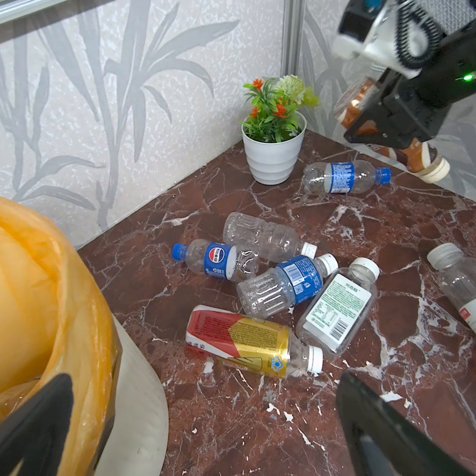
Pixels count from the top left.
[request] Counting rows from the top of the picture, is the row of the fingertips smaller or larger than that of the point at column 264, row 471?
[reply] The row number is smaller for the fingertips.
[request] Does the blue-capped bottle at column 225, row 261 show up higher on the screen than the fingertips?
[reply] Yes.
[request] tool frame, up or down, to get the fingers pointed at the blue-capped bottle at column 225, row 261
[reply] You'd move down.
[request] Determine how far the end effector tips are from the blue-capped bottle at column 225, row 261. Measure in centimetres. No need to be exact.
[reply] My estimate: 36 cm.
